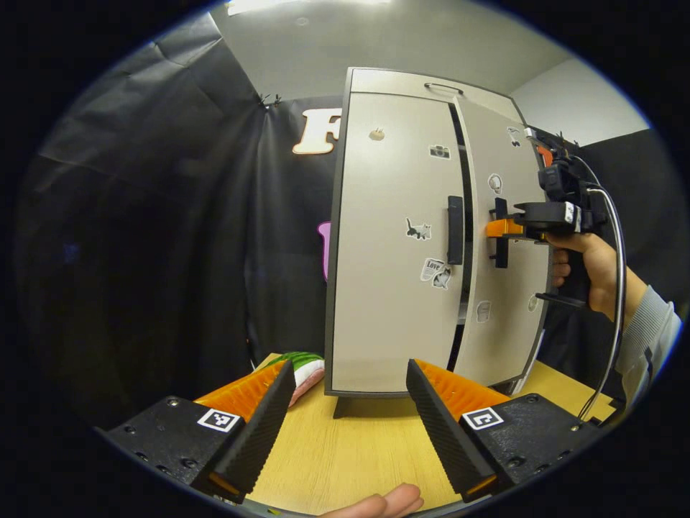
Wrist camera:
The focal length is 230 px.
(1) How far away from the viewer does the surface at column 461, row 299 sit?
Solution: 42.4 centimeters
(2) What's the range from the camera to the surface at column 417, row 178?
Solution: 41.9 centimeters
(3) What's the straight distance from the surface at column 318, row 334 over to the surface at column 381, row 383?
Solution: 46.9 centimeters
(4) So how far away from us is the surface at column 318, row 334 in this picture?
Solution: 87.2 centimeters
